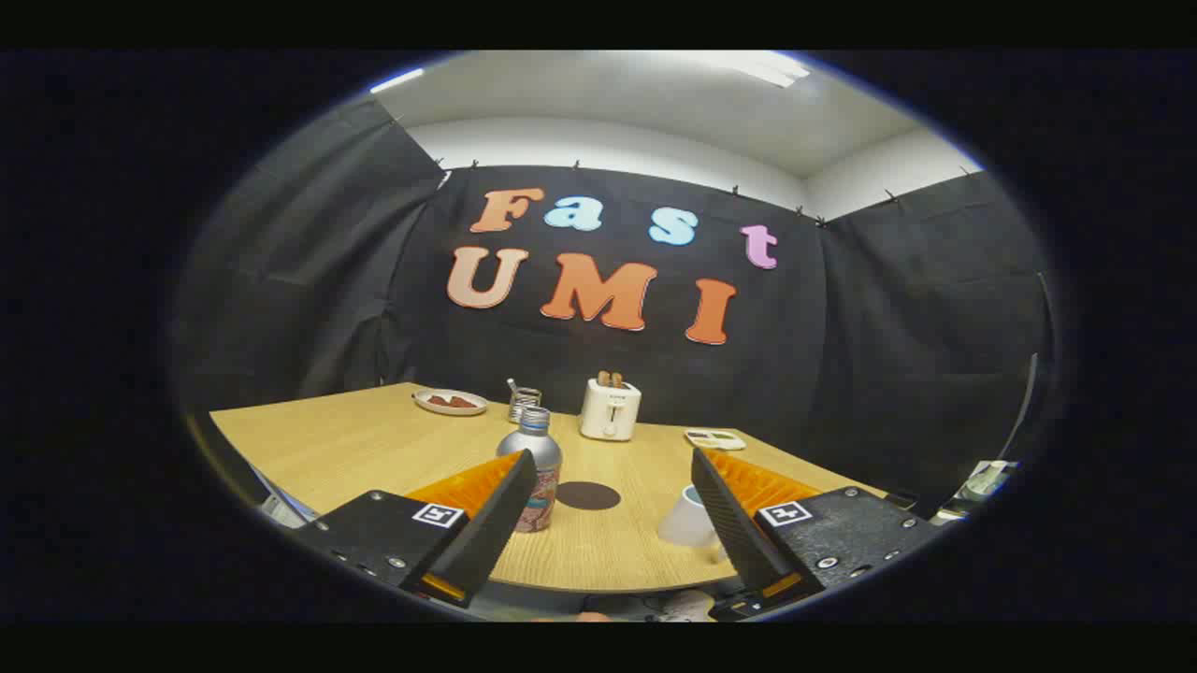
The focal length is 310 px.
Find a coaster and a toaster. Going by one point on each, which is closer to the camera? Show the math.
Coaster: pixel (588, 495), depth ~ 38.9 cm
Toaster: pixel (610, 408), depth ~ 68.1 cm
Compare the depths: 38.9 < 68.1
Closer to the camera: coaster
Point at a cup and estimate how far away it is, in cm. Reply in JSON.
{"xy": [687, 517], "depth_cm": 27.2}
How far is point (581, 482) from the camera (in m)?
0.432
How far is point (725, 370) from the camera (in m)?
0.974
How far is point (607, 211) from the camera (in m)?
0.997
